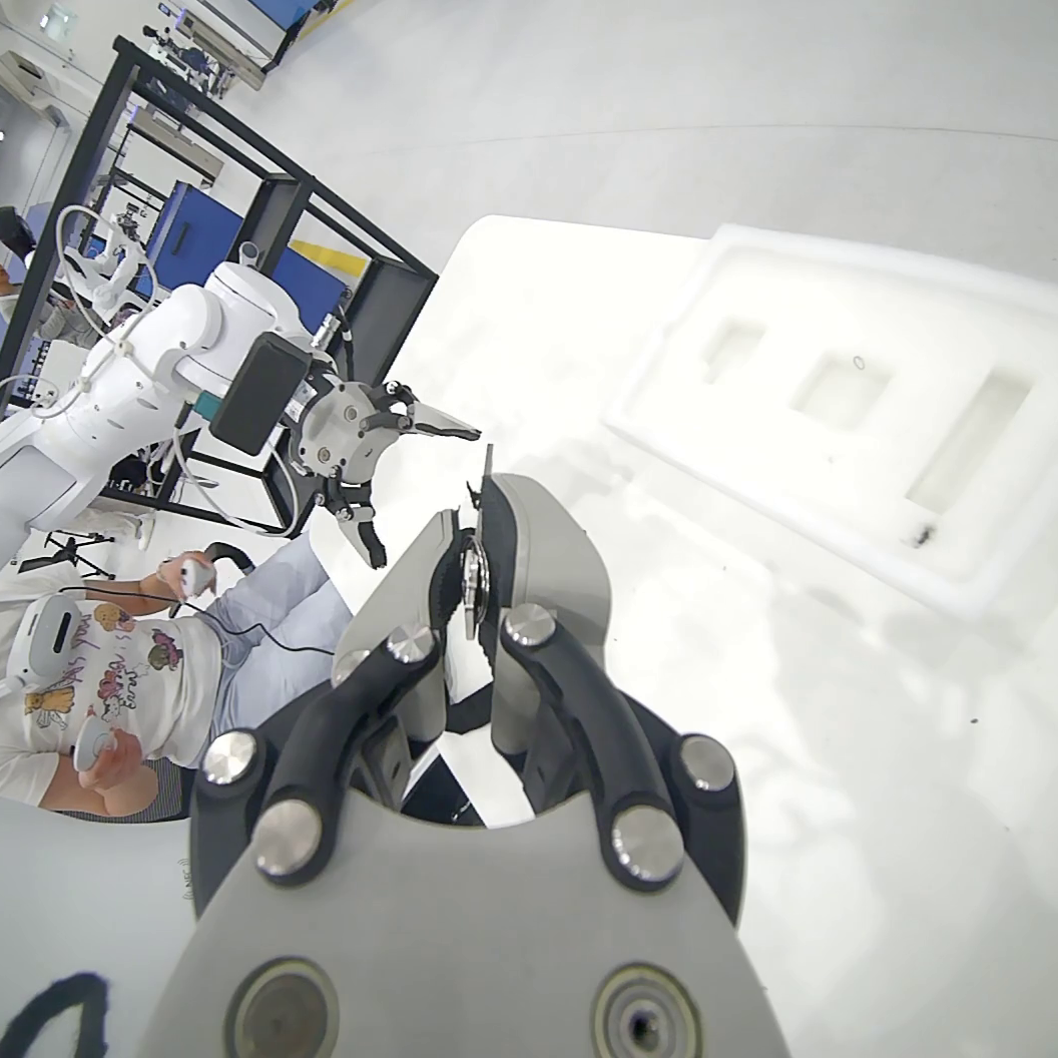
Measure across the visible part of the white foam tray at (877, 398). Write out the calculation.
Real span ≈ 20.8 cm
Edges: (799, 531), (948, 260)
Span in pixels = √((948 - 799)² + (531 - 260)²) = 309 px
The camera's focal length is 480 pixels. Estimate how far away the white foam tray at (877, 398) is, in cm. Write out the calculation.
Depth = focal length × real span / span in pixels = 480 × 20.8 / 309 = 32.3 cm
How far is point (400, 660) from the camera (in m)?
0.082
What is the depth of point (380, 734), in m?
0.077
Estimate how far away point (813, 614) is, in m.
0.336
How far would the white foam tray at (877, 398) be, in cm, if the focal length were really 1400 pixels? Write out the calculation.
Depth = focal length × real span / span in pixels = 1400 × 20.8 / 309 = 94.2 cm
